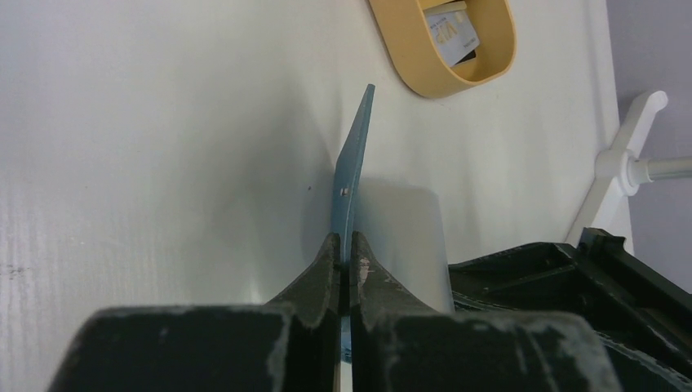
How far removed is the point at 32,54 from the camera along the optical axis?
145mm

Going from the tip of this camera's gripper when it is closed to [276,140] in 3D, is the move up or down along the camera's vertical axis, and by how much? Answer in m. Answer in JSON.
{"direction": "up", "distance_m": 0.051}

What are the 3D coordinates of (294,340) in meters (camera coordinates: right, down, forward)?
(-0.006, 0.015, 0.037)

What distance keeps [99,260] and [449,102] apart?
253mm

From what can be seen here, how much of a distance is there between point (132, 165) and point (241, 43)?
87 millimetres

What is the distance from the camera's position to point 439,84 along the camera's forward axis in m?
0.240

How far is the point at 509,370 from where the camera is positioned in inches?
1.18

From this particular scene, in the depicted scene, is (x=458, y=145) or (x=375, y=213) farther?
(x=458, y=145)

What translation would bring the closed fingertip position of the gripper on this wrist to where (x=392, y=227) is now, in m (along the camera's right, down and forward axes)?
(0.027, -0.001, 0.064)

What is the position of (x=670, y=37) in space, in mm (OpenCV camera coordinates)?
(442, -222, 486)

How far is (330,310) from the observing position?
0.073 metres

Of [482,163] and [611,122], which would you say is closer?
[482,163]

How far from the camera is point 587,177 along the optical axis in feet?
1.345

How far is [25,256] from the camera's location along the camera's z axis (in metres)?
0.139

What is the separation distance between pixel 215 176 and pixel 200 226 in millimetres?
26

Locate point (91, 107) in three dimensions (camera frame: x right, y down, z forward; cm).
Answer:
(-11.5, -4.0, 15.4)

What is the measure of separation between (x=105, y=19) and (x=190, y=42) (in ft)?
0.118

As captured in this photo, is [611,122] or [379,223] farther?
[611,122]

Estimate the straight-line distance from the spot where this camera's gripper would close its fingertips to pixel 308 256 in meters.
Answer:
0.063

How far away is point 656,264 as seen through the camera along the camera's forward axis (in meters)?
0.514

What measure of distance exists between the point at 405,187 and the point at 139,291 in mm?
170

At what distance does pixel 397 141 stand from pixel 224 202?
0.127 meters

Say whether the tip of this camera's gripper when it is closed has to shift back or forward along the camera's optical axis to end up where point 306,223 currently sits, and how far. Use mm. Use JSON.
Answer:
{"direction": "forward", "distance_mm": 58}

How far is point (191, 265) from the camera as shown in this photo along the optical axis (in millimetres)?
171

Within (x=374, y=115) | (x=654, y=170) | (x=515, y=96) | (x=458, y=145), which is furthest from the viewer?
(x=654, y=170)

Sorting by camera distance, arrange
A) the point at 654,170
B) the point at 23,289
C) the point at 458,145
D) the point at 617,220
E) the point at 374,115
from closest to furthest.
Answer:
the point at 23,289
the point at 374,115
the point at 458,145
the point at 654,170
the point at 617,220

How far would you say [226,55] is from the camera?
0.189 m
